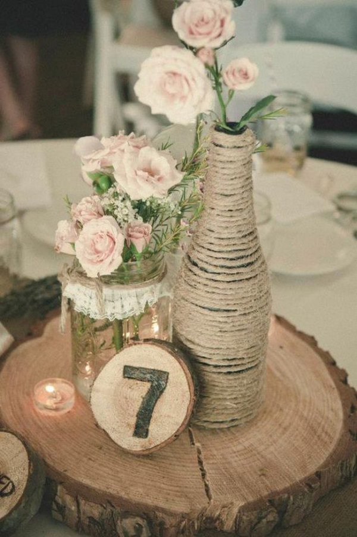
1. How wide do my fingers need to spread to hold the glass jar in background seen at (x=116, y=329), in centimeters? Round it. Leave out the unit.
10
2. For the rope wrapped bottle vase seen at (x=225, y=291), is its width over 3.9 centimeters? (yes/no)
Yes.
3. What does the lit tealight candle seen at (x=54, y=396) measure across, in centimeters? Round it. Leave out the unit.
4
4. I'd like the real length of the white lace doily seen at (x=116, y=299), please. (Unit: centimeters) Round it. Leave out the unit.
10
